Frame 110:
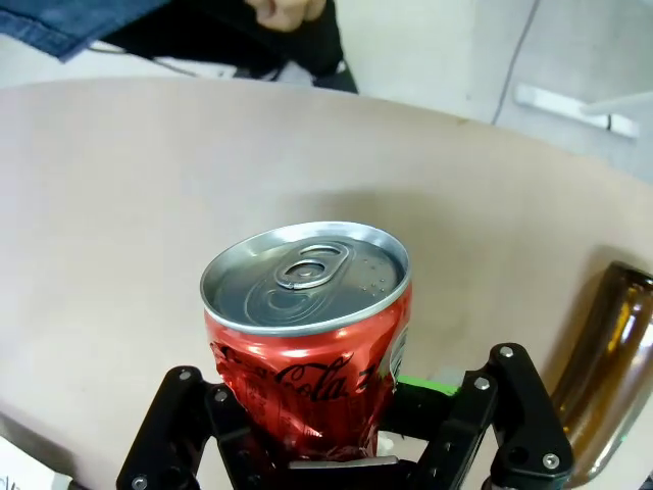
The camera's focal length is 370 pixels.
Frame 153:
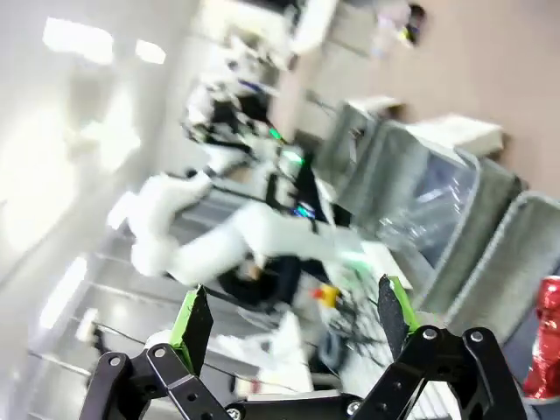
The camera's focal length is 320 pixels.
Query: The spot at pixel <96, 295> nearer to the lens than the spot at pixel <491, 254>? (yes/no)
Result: no
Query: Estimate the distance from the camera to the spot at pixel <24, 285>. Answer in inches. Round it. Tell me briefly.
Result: Maybe 85 inches.
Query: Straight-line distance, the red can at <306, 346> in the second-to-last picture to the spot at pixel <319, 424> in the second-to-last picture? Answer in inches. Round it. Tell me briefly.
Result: Roughly 1 inch.
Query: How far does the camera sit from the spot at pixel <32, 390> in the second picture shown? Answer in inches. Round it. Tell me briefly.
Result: Close to 82 inches.
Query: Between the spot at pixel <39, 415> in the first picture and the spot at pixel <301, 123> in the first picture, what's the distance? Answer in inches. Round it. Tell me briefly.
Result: ~12 inches
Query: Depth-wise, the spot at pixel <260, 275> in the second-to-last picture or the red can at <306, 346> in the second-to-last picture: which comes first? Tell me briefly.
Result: It's the red can at <306, 346> in the second-to-last picture.
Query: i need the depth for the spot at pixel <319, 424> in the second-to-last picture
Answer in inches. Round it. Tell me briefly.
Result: It's about 4 inches away.
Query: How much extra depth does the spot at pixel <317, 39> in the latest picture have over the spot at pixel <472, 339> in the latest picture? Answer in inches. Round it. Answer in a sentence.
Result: The spot at pixel <317, 39> in the latest picture is farther by 66 inches.
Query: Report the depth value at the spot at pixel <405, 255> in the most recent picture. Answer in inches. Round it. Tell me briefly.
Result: Estimated at 21 inches.
